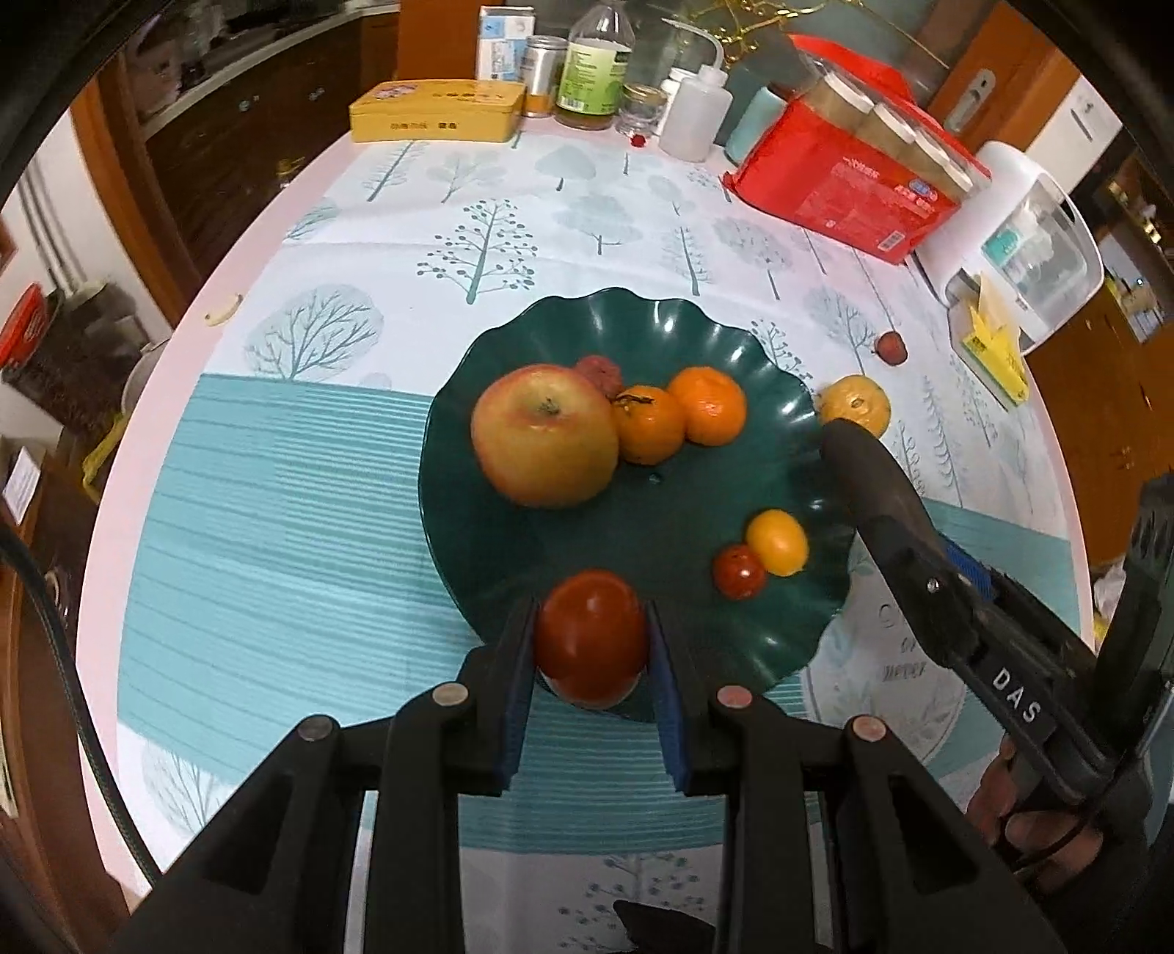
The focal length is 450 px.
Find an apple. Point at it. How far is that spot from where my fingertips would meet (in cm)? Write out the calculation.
Where the fingertips would meet: at (583, 615), depth ≈ 13.1 cm
Apple: at (544, 434), depth ≈ 17.3 cm
Forward = object depth - fingertip depth = 17.3 - 13.1 = 4.2 cm
Right of the fingertips ≈ -1.5 cm
Down from the fingertips ≈ -5.9 cm
Total distance = √(forward² + right² + down²) = √(4.2² + (-1.5)² + (-5.9)²) = 7.4 cm
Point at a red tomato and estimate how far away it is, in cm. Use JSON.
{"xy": [592, 635], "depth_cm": 10.1}
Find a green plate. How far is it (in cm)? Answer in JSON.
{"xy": [660, 330], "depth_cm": 26.7}
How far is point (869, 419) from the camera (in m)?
0.25
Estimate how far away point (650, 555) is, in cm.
22.5
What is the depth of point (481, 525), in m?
0.20
